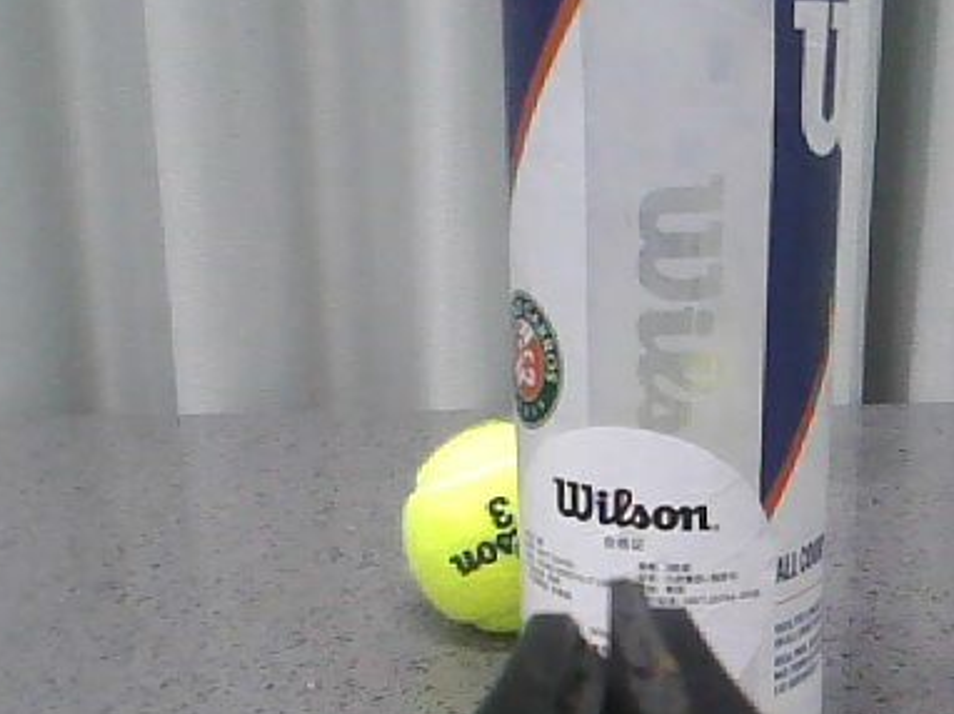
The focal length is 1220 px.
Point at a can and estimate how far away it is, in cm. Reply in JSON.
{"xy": [675, 11], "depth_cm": 23.3}
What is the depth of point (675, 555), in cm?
26.1
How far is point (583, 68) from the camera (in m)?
0.241
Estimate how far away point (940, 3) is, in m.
0.636
